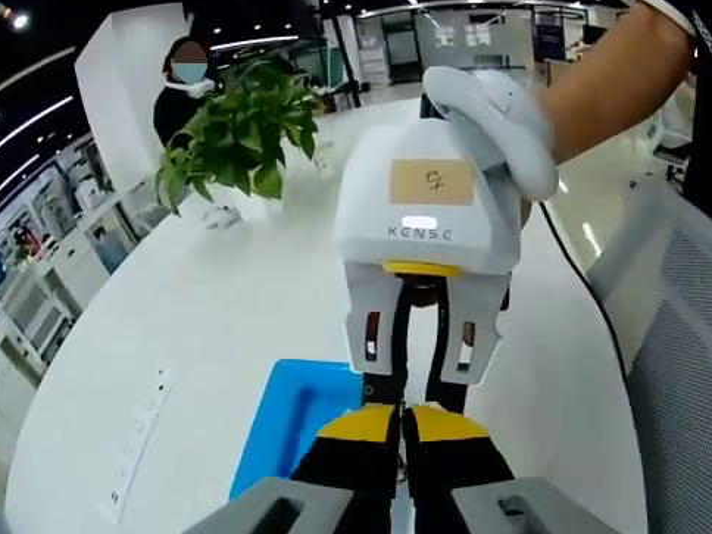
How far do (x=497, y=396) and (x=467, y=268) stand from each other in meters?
0.227

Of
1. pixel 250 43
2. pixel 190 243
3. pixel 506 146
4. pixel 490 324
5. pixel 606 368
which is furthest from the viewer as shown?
pixel 250 43

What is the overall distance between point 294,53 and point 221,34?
1.588 metres

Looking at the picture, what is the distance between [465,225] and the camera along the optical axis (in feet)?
0.291

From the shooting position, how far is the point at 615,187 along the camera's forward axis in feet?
5.515

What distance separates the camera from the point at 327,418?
29.2cm

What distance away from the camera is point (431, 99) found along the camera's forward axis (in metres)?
0.103

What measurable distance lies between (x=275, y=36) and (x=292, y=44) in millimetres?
468

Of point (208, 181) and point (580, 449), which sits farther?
point (208, 181)

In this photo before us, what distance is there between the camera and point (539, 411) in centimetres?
23.1

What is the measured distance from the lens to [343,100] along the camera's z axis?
67.82 inches

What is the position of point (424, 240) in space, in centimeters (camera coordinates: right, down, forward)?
(2.0, -0.8, 9.2)

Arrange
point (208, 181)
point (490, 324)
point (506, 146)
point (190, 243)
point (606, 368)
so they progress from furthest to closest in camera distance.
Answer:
point (190, 243) → point (208, 181) → point (606, 368) → point (490, 324) → point (506, 146)

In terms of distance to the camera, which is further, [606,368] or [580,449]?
[606,368]

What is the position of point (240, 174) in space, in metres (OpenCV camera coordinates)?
(-0.223, -0.173, 0.546)

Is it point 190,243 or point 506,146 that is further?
point 190,243

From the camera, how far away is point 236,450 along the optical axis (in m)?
0.282

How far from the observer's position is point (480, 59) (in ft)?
15.232

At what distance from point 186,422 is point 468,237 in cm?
40.5

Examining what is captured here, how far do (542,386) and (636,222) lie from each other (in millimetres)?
224

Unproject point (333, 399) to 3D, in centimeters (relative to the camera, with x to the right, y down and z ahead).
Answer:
(-2.7, 13.9, 30.8)

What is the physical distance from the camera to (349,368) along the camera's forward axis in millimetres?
277

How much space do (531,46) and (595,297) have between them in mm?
6221
